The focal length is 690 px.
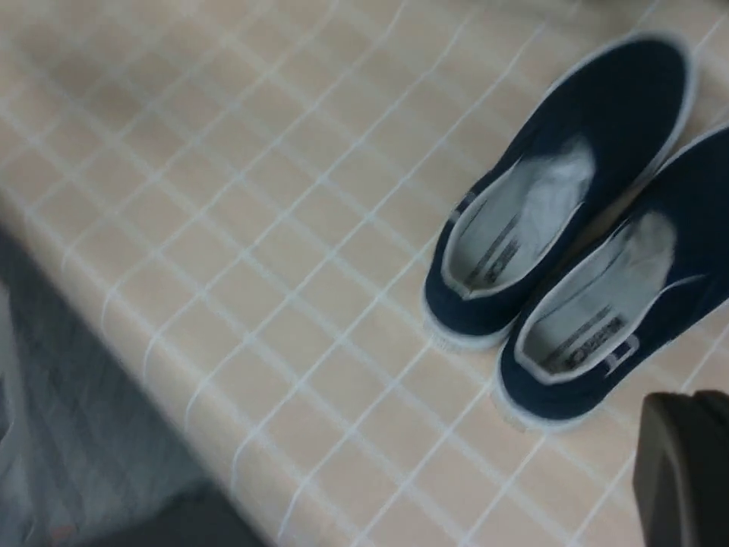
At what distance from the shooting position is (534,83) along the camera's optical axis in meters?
0.544

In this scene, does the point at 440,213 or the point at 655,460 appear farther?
the point at 440,213

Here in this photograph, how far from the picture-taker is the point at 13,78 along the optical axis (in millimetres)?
588

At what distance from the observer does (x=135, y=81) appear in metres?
0.577

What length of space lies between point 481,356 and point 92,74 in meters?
0.395

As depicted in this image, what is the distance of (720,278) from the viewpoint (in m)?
0.399

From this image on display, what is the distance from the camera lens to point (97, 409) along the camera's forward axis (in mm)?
567

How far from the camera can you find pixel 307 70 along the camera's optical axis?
568 mm

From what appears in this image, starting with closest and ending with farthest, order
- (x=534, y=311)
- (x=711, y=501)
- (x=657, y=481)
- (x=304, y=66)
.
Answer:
(x=711, y=501) < (x=657, y=481) < (x=534, y=311) < (x=304, y=66)

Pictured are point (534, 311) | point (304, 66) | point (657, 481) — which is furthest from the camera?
point (304, 66)

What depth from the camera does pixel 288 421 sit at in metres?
0.446

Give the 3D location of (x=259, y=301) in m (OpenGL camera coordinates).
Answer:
(-0.073, -0.020, -0.483)

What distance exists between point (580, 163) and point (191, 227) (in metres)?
0.279

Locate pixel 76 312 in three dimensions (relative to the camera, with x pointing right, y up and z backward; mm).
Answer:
(-211, -29, -518)

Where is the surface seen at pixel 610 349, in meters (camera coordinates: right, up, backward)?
(0.141, -0.043, -0.389)

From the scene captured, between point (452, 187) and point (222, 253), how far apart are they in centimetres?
17.5

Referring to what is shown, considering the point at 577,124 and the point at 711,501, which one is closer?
the point at 711,501

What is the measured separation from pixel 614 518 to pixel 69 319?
42.4cm

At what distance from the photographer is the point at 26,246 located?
536 mm

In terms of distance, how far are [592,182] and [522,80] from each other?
14.5 cm

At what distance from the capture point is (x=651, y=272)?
0.429m

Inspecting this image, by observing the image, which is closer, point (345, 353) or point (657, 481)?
point (657, 481)

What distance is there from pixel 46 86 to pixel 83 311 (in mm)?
202
